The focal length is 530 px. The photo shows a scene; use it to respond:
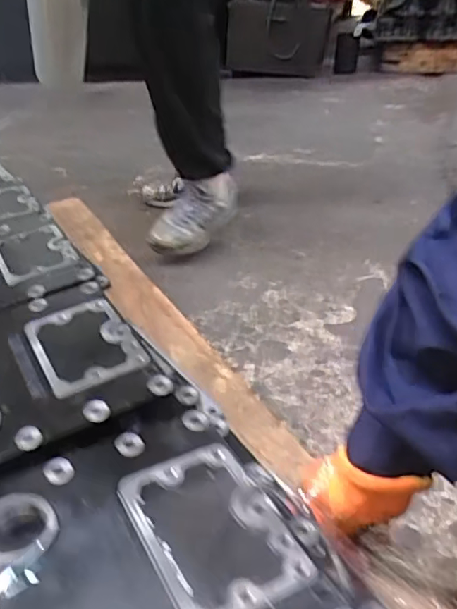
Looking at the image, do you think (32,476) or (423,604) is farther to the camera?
(423,604)

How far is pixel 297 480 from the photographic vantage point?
545 mm

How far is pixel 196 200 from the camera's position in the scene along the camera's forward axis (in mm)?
1289

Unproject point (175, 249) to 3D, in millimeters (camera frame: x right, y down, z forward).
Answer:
(-127, -118, 1284)

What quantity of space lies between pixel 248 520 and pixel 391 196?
5.215 ft

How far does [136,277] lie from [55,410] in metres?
0.528

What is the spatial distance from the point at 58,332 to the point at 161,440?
17.3 cm

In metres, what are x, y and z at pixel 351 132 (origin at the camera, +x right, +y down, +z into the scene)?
(0.516, -0.698, 2.488)

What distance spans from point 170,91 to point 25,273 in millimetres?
640

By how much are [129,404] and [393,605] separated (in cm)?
28.8

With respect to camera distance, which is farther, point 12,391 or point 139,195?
point 139,195

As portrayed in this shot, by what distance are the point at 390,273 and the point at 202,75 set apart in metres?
0.582

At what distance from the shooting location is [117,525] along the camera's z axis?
12.78 inches

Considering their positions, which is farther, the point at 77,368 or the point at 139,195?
the point at 139,195

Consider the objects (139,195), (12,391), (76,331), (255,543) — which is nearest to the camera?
(255,543)

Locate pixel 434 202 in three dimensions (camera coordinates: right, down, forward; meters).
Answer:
(0.627, -0.290, 1.761)

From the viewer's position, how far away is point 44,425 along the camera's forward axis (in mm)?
398

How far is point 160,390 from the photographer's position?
0.428m

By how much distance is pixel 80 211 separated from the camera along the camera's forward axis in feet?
3.866

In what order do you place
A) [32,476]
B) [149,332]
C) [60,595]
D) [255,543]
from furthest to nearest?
1. [149,332]
2. [32,476]
3. [255,543]
4. [60,595]

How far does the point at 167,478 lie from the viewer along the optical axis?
1.188ft

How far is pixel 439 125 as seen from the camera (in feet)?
8.285

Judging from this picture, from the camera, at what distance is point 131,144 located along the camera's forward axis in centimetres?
252.2
